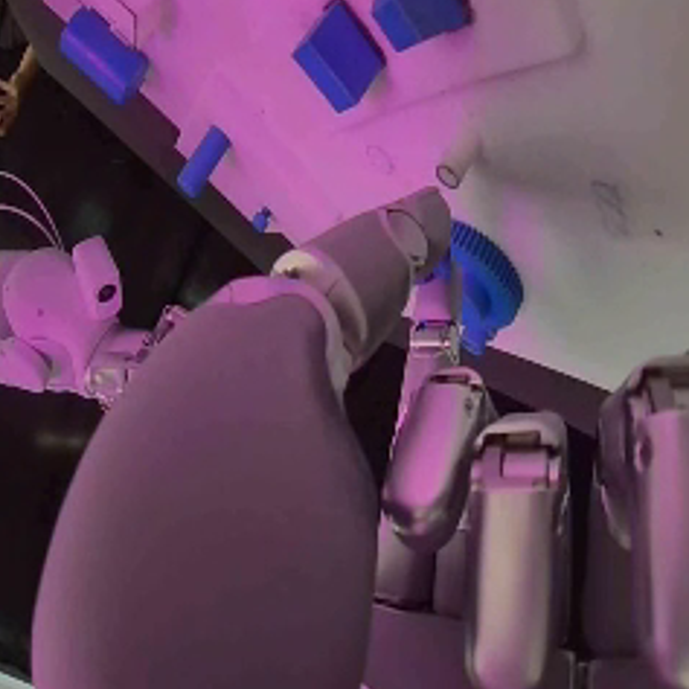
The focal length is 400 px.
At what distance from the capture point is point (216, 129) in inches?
8.86

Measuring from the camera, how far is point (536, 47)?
0.075 metres

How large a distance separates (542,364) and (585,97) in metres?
0.163

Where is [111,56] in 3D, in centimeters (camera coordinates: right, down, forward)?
(-15.9, -15.9, 21.7)

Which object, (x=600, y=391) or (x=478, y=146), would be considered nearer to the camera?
(x=478, y=146)

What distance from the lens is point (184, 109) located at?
268mm

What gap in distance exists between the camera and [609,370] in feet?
0.556

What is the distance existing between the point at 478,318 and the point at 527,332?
4.4cm

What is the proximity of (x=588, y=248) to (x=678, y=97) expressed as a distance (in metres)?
0.061

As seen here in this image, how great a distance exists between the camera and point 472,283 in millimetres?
171

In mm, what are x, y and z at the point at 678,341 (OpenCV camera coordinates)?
(123, -3, 114)

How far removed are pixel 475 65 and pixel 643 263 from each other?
0.075 metres

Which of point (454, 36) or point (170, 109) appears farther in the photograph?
point (170, 109)

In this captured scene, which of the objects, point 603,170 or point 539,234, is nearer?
point 603,170

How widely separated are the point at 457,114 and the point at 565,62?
0.142ft

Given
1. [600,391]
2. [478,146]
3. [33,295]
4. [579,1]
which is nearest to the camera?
[579,1]

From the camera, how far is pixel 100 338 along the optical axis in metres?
0.309

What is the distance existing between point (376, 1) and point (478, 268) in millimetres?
106

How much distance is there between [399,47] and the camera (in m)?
0.080

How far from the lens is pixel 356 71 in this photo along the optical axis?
107 mm

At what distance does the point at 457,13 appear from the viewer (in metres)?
0.079

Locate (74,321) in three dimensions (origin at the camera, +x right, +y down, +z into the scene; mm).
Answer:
(-231, -19, 293)

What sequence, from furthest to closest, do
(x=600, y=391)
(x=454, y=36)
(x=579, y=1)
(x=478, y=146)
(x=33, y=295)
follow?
1. (x=33, y=295)
2. (x=600, y=391)
3. (x=478, y=146)
4. (x=454, y=36)
5. (x=579, y=1)
